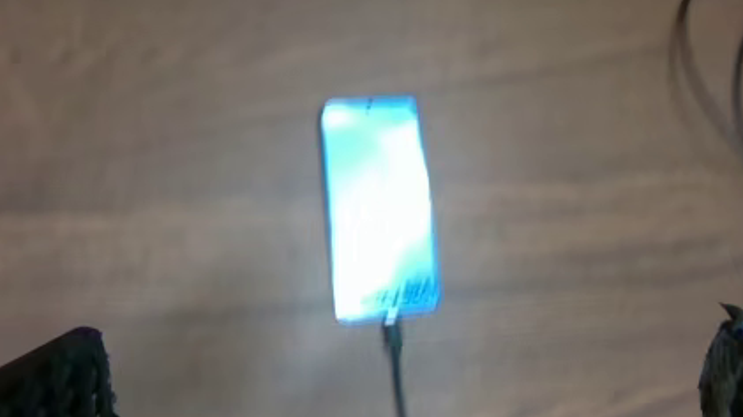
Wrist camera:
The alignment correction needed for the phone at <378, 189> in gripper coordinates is 1 centimetre to the left and 14 centimetres down.
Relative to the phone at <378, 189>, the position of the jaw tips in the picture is lower.
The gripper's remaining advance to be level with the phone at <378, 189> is 30 centimetres.
